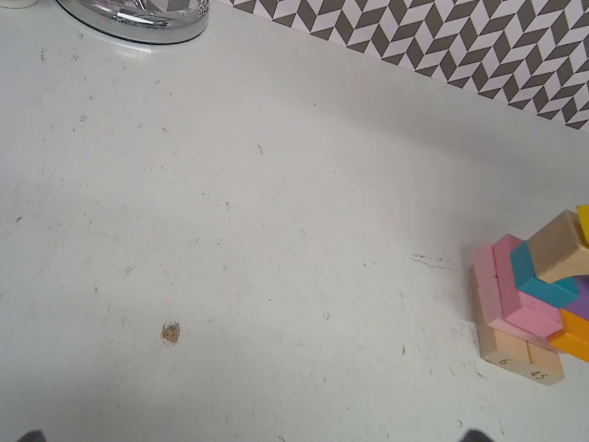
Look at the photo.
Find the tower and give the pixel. 532,310
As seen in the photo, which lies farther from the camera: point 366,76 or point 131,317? point 366,76
